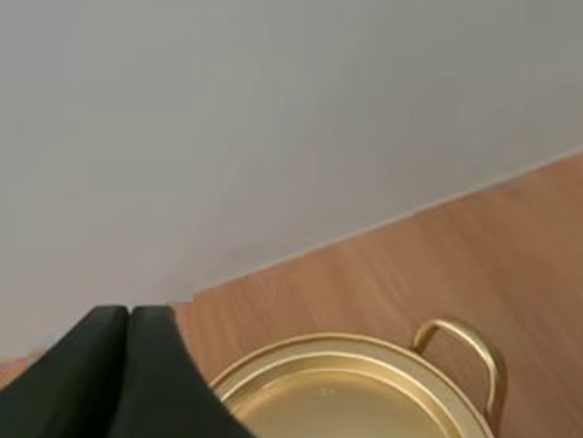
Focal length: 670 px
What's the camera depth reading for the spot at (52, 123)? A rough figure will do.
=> 379 millimeters
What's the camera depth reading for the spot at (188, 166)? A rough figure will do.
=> 437 millimeters
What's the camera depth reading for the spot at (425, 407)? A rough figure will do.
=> 351 millimeters
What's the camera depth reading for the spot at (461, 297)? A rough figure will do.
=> 459 millimeters
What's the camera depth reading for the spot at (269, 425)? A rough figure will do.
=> 361 millimeters
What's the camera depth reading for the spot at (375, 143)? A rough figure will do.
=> 473 millimeters
